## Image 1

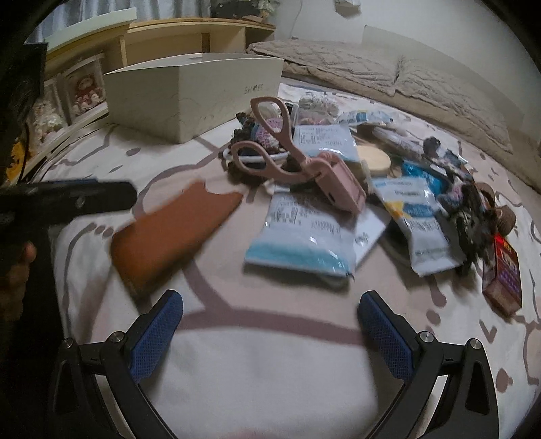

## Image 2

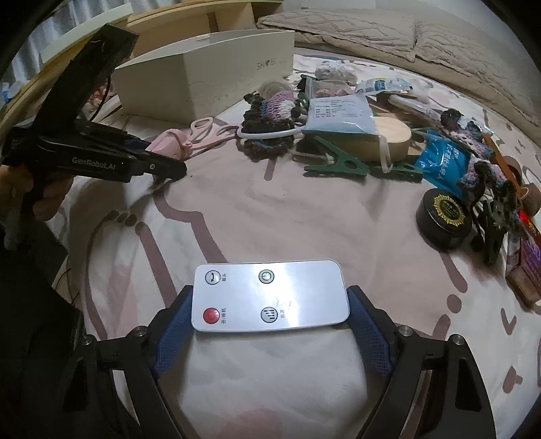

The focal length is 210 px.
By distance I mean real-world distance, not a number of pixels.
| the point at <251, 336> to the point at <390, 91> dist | 30.2 centimetres |
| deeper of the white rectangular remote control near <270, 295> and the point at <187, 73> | the point at <187, 73> |
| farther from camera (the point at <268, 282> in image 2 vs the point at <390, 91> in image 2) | the point at <390, 91> in image 2 |
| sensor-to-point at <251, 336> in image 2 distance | 9.6 centimetres |
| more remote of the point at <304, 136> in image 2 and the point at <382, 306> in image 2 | the point at <304, 136> in image 2 |
